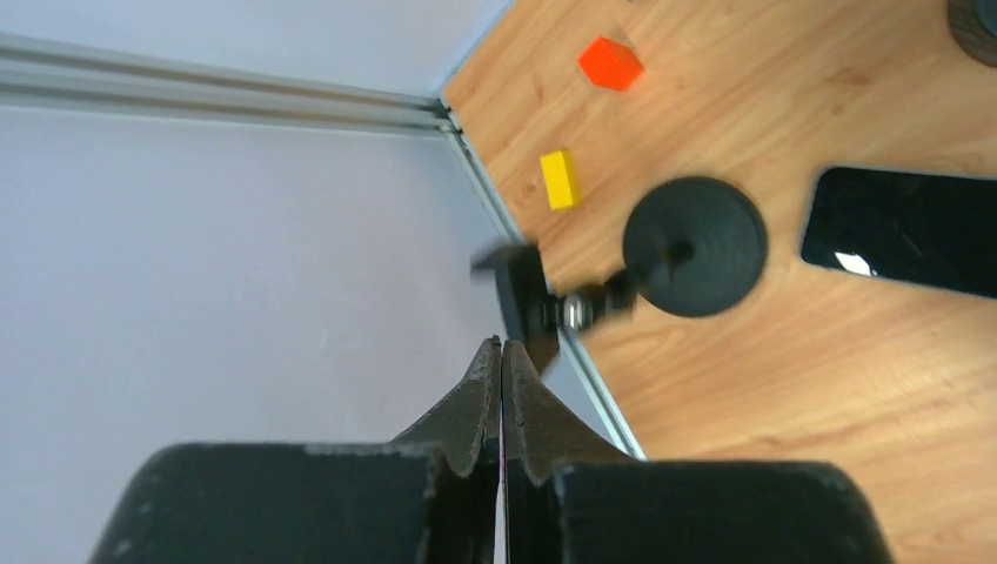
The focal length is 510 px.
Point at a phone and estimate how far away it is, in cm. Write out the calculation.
Location: (902, 223)
Opposite edges: (898, 280), (907, 172)
Size in pixels = sqrt((907 - 898)^2 + (280 - 172)^2) = 108 px
Physical size: about 6.8 cm
Depth = focal length * physical size / size in pixels = 510 * 6.8 / 108 = 32.1 cm
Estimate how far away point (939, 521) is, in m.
0.342
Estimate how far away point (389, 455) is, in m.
0.035
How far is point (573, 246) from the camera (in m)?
0.483
